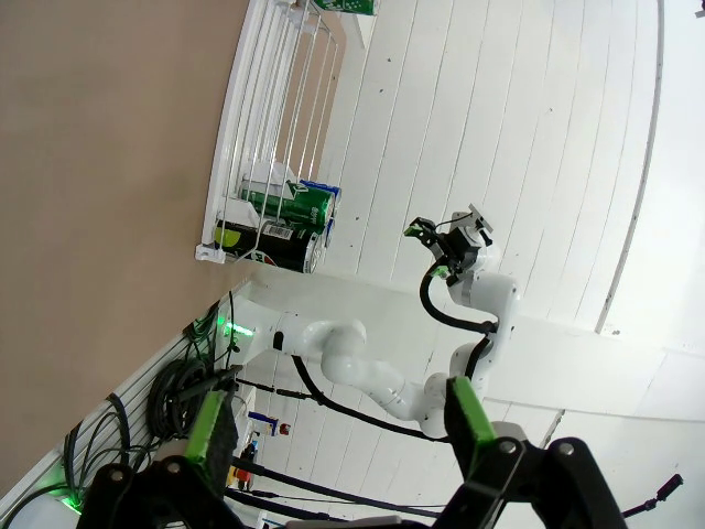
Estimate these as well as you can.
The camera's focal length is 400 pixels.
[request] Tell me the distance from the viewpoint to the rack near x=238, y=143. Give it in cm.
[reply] Estimated at 50.7 centimeters.
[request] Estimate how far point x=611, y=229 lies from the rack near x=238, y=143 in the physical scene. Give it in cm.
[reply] That's roughly 226.8 centimeters.
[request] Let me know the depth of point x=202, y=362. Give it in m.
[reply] Somewhere near 0.879 meters.
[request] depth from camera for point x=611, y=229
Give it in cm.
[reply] Depth: 201.1 centimeters.
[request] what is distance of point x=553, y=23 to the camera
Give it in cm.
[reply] Around 174.9 centimeters.
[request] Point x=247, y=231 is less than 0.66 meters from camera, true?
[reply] yes
